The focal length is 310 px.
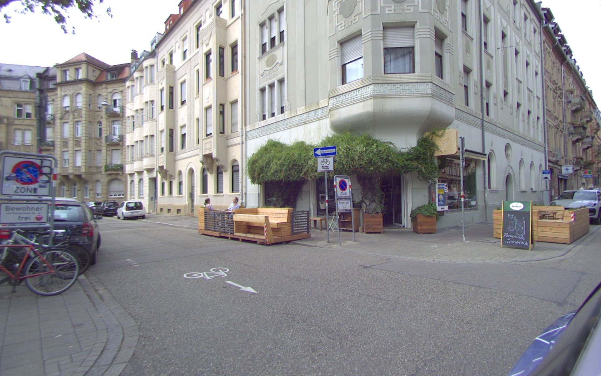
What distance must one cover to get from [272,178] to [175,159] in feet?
53.5

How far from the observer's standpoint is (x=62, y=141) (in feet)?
136

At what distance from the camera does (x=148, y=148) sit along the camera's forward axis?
31747 mm

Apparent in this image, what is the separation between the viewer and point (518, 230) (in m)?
8.29

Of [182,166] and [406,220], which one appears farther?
[182,166]

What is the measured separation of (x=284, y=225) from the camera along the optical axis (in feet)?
34.4

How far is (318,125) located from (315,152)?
170 inches

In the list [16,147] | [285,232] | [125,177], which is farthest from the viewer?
[16,147]

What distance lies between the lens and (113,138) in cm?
4084

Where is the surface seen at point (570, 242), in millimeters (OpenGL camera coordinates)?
(7809, -1604, -8863)

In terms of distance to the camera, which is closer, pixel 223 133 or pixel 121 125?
pixel 223 133

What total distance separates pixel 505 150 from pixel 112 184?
4279cm

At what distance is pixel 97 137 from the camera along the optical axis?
41550 millimetres

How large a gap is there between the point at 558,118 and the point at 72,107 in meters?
55.6

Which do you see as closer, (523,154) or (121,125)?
(523,154)

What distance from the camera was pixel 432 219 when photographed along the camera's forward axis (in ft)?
36.5

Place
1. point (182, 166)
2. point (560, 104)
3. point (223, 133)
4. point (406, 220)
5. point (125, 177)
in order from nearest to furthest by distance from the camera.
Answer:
point (406, 220)
point (223, 133)
point (182, 166)
point (560, 104)
point (125, 177)

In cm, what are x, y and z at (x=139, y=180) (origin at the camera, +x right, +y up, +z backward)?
(-1817, 43, -3591)

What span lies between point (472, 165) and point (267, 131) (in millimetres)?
10675

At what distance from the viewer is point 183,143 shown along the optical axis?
26.8 meters

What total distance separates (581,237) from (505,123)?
34.2 feet

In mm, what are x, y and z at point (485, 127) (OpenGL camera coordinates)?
(9758, 2795, -16044)

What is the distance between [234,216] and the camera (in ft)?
37.1
